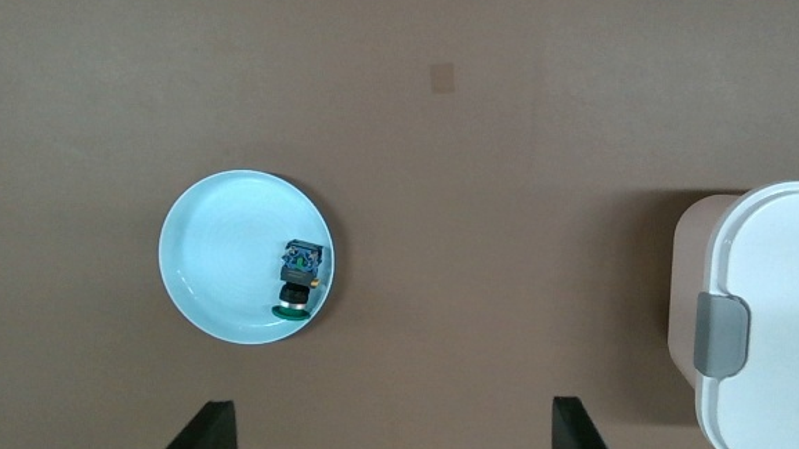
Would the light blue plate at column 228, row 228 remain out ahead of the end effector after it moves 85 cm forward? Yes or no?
no
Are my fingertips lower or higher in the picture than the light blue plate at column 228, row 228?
lower
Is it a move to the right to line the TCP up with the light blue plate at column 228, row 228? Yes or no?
no
